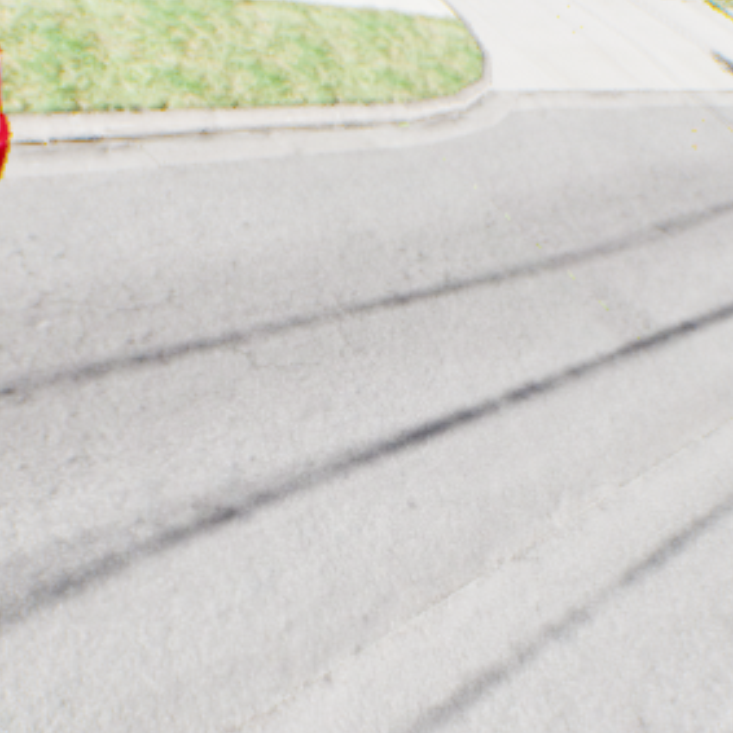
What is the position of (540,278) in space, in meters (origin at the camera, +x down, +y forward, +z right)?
(-0.73, 7.68, 1.58)

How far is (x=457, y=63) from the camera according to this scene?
10442 millimetres

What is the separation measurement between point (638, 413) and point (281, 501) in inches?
133

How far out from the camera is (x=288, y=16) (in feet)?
31.1

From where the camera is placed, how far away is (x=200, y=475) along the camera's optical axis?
4573 millimetres

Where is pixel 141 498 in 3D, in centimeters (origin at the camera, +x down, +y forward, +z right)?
(72, 431, -118)

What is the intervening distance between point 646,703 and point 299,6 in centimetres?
817

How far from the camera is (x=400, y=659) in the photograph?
4.13 metres

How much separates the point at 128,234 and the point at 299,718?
362cm

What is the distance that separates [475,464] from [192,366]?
193 centimetres

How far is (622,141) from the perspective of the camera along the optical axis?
11013 millimetres

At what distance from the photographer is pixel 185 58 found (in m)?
7.89

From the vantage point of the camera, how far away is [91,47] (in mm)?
7390

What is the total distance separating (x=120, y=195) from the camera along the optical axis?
624 centimetres

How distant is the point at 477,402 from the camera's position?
19.6 ft

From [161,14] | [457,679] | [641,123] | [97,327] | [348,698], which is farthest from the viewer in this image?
[641,123]

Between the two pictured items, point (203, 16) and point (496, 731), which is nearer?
point (496, 731)

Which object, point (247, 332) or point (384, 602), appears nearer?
point (384, 602)

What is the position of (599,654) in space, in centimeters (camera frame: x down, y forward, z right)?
(171, 465, 138)

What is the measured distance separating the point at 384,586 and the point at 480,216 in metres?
4.59

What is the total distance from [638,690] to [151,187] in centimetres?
486

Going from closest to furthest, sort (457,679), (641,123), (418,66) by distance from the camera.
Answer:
(457,679) → (418,66) → (641,123)

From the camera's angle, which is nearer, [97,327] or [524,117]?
[97,327]
